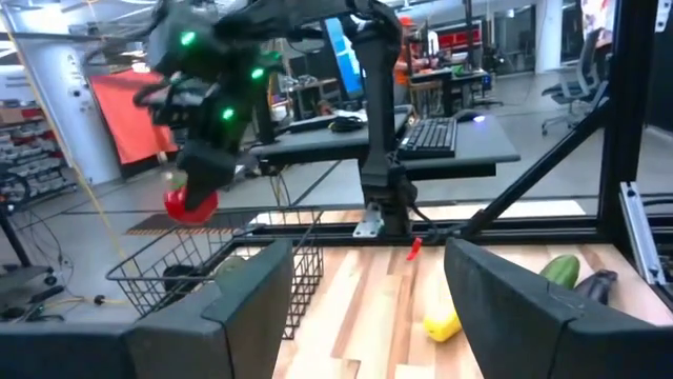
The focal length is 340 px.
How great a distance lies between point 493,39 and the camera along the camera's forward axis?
447.9 cm

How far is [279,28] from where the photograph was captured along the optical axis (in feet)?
1.297

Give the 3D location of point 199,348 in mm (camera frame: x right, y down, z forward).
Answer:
(-21, 23, 50)

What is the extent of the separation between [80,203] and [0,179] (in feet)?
8.724

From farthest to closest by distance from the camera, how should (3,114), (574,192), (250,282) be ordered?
(3,114) → (574,192) → (250,282)

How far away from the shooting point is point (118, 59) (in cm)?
540.1

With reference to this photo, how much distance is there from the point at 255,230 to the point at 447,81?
10.640 feet

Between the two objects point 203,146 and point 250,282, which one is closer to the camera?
point 250,282

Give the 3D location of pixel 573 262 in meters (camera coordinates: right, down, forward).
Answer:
(0.327, 0.098, 0.472)

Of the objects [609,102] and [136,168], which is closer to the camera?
[609,102]

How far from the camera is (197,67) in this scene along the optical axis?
14.15 inches

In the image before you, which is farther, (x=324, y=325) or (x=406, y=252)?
(x=406, y=252)

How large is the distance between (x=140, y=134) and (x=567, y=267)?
250.27 inches

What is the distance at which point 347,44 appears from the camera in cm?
90.4

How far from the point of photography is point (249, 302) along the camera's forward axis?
0.068 meters

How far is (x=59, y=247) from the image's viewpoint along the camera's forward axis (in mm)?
3363

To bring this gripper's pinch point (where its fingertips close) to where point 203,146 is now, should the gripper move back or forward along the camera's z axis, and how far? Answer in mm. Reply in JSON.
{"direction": "forward", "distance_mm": 271}

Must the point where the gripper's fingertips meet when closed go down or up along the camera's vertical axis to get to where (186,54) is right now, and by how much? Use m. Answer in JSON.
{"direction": "up", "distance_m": 0.160}

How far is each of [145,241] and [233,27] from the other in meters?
3.366

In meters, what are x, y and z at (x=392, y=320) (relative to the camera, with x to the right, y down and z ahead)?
(0.075, 0.180, 0.478)

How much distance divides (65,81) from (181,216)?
20.932 ft

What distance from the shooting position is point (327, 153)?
1.036m

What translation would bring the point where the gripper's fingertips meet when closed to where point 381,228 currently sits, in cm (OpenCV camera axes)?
(7.5, 5.5, 59.0)

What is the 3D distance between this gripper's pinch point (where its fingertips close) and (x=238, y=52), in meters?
0.351

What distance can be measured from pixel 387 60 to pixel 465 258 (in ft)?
1.756

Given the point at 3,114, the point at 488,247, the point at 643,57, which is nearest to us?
the point at 643,57

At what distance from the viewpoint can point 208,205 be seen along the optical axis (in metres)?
0.441
